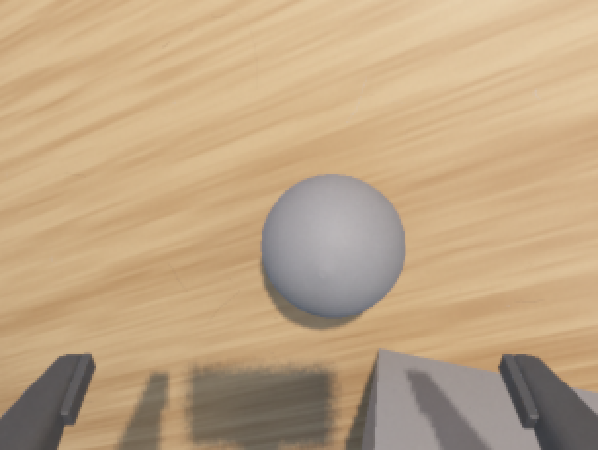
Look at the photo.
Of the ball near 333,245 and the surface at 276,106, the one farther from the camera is the surface at 276,106.
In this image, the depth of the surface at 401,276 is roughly 24 cm.
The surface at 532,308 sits 23 cm from the camera.
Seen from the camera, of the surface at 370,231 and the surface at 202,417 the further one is the surface at 202,417.
